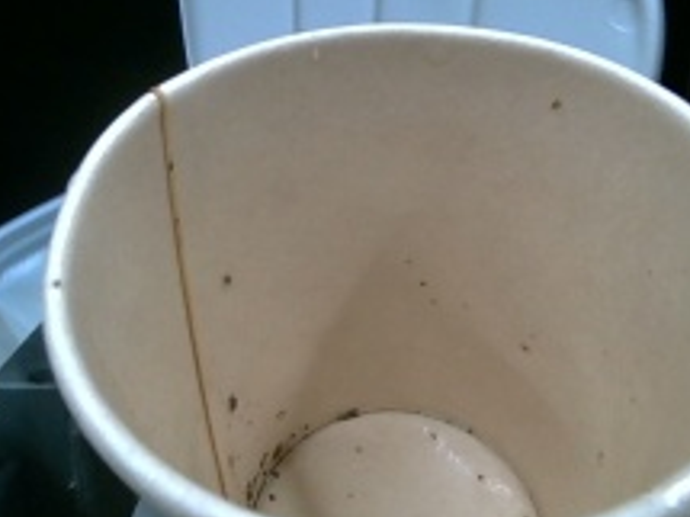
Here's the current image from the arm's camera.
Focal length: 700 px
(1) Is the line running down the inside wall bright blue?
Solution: No, that line is brown.
(2) What's the as-the-crow-flies distance from the cup located at <428, 325> to pixel <290, 345> (m)?
Solution: Somewhere around 0.024 m.
(3) Pixel <373, 207> from pixel <152, 332>, distance (m)?
Solution: Around 0.038 m.
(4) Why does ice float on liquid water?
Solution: Ice is less dense than liquid water because water expands as it freezes.
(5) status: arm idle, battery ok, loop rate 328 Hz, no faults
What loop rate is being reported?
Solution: 328 Hz
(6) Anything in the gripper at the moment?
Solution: Can't tell, no gripper clearly visible
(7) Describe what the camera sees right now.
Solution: A close-up looking into a pale, round container with a brown line down its inner wall and dark specks on its sides and bottom, with light-coloured plastic-looking items behind it.
